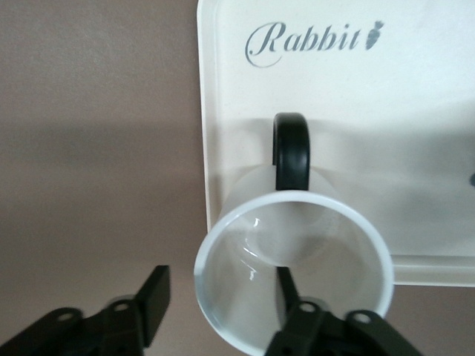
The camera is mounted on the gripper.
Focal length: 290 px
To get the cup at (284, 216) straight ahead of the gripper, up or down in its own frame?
You'd move up.
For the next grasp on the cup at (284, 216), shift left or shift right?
The cup at (284, 216)? right.
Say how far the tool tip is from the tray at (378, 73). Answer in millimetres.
Close to 168 millimetres.
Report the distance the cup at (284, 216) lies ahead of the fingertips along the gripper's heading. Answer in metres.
Approx. 0.056 metres.
